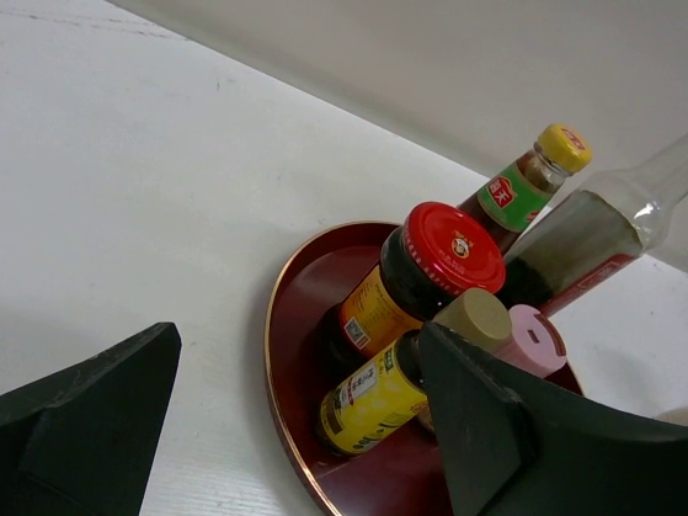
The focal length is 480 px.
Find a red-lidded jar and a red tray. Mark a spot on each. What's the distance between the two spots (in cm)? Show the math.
Red-lidded jar: at (440, 255), depth ≈ 25.6 cm
Red tray: at (385, 495), depth ≈ 31.1 cm
Difference in the image plane ≈ 15.5 cm
Depth difference = 31.1 − 25.6 = 5.5 cm
Total distance = √(difference in the image plane² + depth difference²) = √(15.5² + 5.5²) = 16.4 cm
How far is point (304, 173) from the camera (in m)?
0.479
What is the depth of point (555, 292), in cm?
35.5
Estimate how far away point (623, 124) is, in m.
0.606
